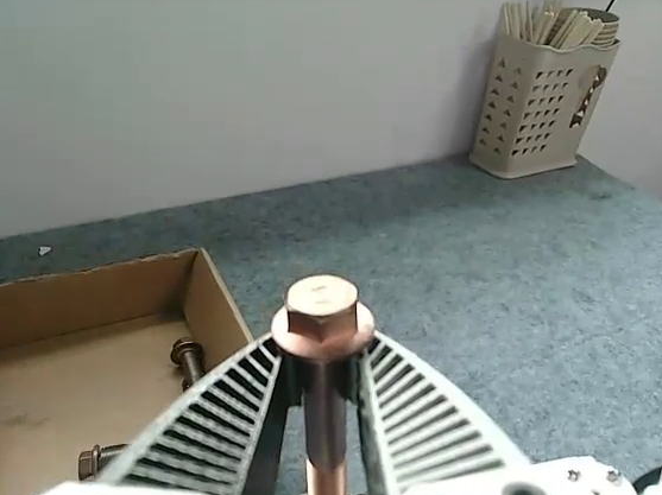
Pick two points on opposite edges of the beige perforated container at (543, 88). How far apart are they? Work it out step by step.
Physical size ~ 15.0 cm
Opposite edges: (524, 174), (556, 50)
Size in pixels = sqrt((556 - 524)**2 + (174 - 50)**2) = 128 px
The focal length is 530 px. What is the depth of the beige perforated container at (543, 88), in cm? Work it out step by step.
Depth = focal length * physical size / size in pixels = 530 * 15.0 / 128 = 62.1 cm
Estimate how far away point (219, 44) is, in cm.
45.7
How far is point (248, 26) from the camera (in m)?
0.462
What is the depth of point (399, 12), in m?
0.533
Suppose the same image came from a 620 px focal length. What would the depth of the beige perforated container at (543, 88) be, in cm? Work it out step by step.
Depth = focal length * physical size / size in pixels = 620 * 15.0 / 128 = 72.7 cm
